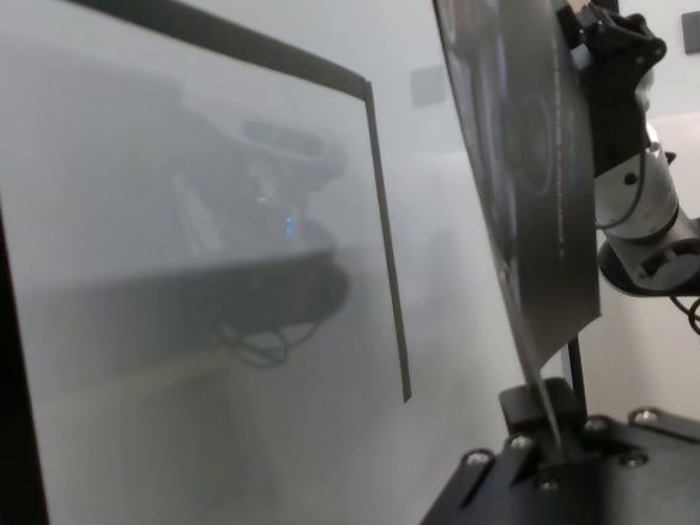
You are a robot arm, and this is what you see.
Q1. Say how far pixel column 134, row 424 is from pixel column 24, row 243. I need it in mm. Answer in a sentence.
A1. The direct distance between pixel column 134, row 424 and pixel column 24, row 243 works out to 68 mm.

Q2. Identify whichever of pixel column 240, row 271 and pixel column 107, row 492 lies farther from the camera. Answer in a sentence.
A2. Of pixel column 240, row 271 and pixel column 107, row 492, the more distant from the viewpoint is pixel column 240, row 271.

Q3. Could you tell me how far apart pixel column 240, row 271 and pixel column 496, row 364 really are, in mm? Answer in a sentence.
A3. In the real scene, pixel column 240, row 271 and pixel column 496, row 364 are separated by 479 mm, point to point.

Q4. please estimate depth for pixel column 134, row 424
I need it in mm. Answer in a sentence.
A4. The camera sees pixel column 134, row 424 at a depth of 230 mm.

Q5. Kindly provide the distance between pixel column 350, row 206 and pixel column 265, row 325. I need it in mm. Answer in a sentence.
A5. The direct distance between pixel column 350, row 206 and pixel column 265, row 325 works out to 125 mm.

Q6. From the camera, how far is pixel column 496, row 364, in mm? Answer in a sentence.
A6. Pixel column 496, row 364 appears at a camera distance of 724 mm.

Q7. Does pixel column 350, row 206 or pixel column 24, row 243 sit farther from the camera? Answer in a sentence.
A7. When pixel column 350, row 206 and pixel column 24, row 243 are compared by camera distance, the farther is pixel column 350, row 206.

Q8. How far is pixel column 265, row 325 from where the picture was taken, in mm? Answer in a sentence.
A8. Relative to the camera, pixel column 265, row 325 sits at a depth of 312 mm.

